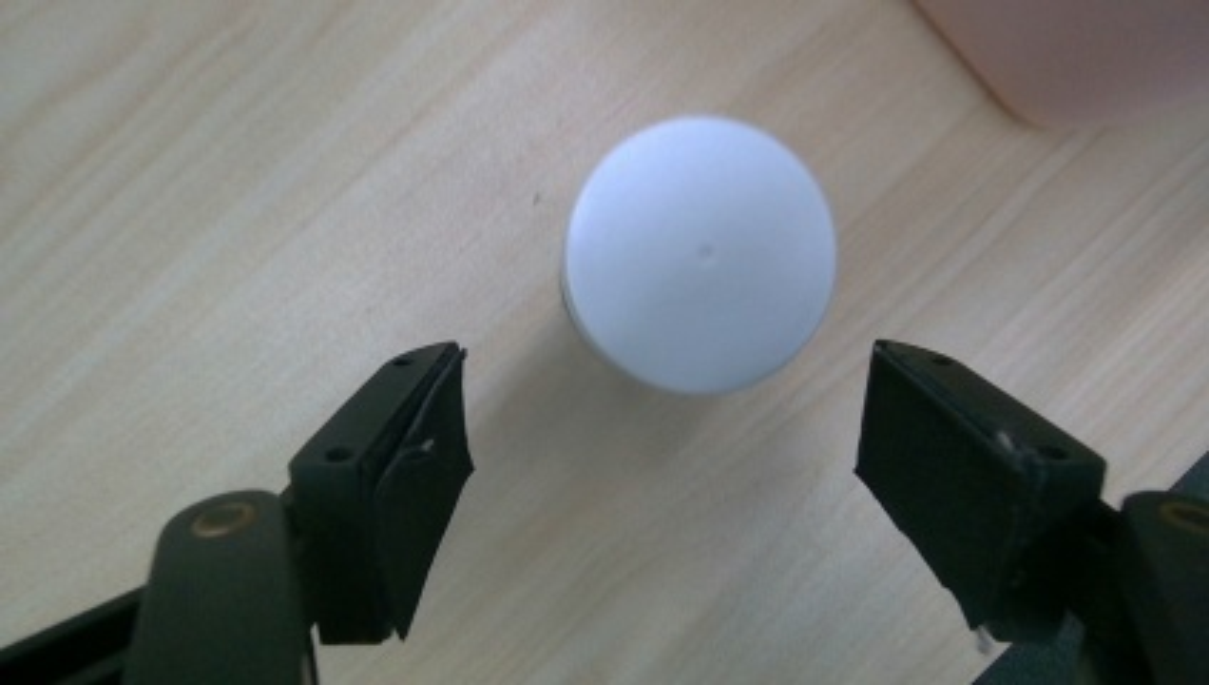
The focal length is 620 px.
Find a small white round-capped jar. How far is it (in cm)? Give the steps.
Pixel: (700, 269)
Edge pixels: (700, 118), (700, 392)
Apparent span = 392 - 118 = 274 px
True span ~ 3.9 cm
Distance from the camera = focal length * true span / apparent span = 620 * 3.9 / 274 = 8.8 cm
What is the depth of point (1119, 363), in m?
0.157
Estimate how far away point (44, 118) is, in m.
0.128
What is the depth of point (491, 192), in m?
0.139
